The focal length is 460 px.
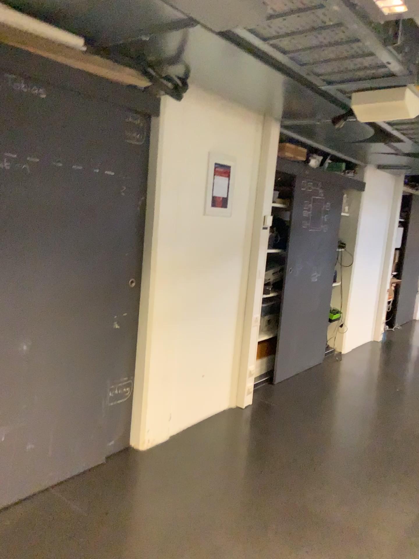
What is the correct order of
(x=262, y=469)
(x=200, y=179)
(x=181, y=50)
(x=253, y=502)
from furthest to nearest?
(x=200, y=179) → (x=262, y=469) → (x=253, y=502) → (x=181, y=50)

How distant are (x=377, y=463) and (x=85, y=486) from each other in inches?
71.3

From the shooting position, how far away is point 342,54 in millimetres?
1738

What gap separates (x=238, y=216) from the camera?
340 centimetres

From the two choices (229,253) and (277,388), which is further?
(277,388)

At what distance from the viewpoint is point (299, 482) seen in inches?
106

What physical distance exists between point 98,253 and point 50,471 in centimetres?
117

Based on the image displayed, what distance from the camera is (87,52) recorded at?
2.05 metres

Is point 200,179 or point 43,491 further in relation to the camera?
point 200,179

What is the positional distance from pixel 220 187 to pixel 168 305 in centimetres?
90

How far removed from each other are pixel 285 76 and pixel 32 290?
1.54 metres

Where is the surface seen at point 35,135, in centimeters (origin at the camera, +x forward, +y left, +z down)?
(210, 79, -64)

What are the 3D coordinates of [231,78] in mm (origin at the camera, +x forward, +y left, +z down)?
(2574, -116, -1103)

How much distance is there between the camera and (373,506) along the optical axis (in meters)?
2.51

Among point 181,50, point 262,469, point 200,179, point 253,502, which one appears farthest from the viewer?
point 200,179

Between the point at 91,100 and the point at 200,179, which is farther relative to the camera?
the point at 200,179

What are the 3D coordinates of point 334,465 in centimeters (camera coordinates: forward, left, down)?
(291, -77, 117)

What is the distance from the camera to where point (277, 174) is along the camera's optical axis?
4039 millimetres

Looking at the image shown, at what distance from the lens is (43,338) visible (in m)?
2.29

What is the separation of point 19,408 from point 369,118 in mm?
2220

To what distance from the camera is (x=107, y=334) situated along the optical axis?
264 cm

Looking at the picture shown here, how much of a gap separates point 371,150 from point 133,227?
2.44 metres

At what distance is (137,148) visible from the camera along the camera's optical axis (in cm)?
261
